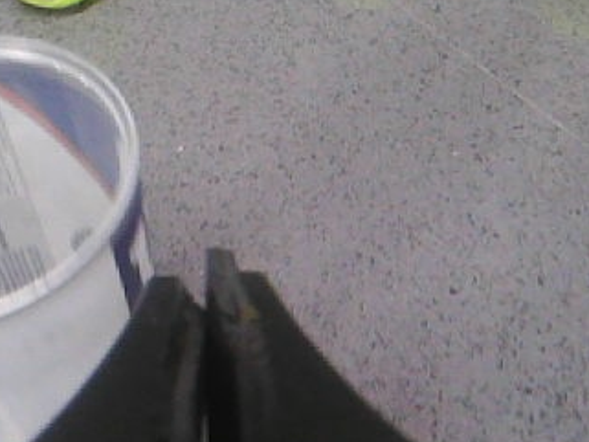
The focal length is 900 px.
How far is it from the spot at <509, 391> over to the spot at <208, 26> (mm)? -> 241 mm
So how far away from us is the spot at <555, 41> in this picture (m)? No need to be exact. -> 0.48 m
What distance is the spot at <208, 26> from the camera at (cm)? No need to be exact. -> 48 cm
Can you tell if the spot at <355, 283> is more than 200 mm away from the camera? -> yes
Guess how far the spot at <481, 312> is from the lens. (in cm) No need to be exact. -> 40 cm
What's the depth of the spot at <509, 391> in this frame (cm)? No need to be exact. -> 38 cm
